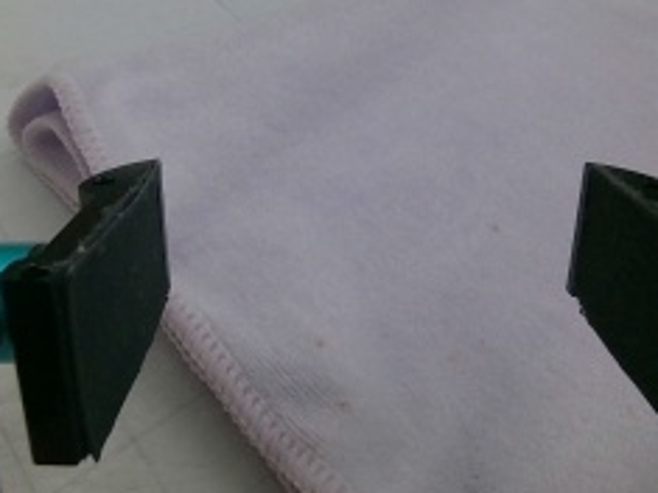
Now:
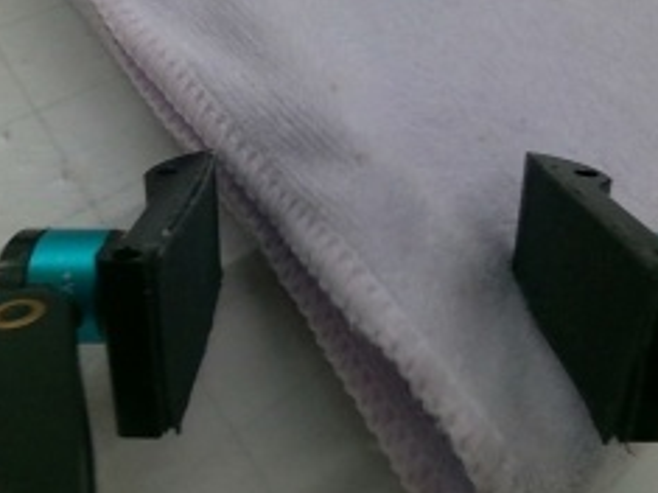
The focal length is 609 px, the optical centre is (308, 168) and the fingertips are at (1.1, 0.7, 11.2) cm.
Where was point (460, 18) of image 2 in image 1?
[423, 255]
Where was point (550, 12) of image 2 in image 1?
[492, 244]
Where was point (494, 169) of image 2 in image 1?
[465, 381]
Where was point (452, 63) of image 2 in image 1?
[421, 294]
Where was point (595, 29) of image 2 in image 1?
[529, 255]
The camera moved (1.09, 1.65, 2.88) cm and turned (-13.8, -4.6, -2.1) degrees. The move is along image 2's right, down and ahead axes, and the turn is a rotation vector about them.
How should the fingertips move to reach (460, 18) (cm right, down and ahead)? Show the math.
Same point in image 1: (423, 255)
Lens distortion: small
Without the rotation = (423, 255) rotated by (13.8, 4.6, 2.1) degrees = (473, 113)
Shift in y = 113 - 18 = 95 px
Pixels from centre = 113 - 168 = -55 px
Depth = (focal length * move down - pixels from centre * move ahead) / shift = (609 * 1.65 - (-55) * 2.88) / 95 = (1004.85 - (-158.4)) / 95 = 1163.25 / 95 = 12.2 cm
Right of the camera = (x - centre x) * depth / focal length = (460 - 308) * 12.2 / 609 = 3.0 cm
Down from the camera = (y - centre y) * depth / focal length = (18 - 168) * 12.2 / 609 = -3.0 cm
Offset = (right, down, depth) - fingertips = (3.0, -3.0, 12.2) - (1.1, 0.7, 11.2) = (1.9, -3.7, 1.0) cm
If I closed now, would that point be between the fingertips? no
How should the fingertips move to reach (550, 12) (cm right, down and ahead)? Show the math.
Same point in image 1: (492, 244)
Lens distortion: small
Without the rotation = (492, 244) rotated by (13.8, 4.6, 2.1) degrees = (546, 104)
Shift in y = 104 - 12 = 92 px
Pixels from centre = 104 - 168 = -64 px
Depth = (focal length * move down - pixels from centre * move ahead) / shift = (609 * 1.65 - (-64) * 2.88) / 92 = (1004.85 - (-184.32)) / 92 = 1189.17 / 92 = 12.9 cm
Right of the camera = (x - centre x) * depth / focal length = (550 - 308) * 12.9 / 609 = 5.1 cm
Down from the camera = (y - centre y) * depth / focal length = (12 - 168) * 12.9 / 609 = -3.3 cm
Offset = (right, down, depth) - fingertips = (5.1, -3.3, 12.9) - (1.1, 0.7, 11.2) = (4.0, -4.0, 1.7) cm
If I closed now, would that point be between the fingertips? no
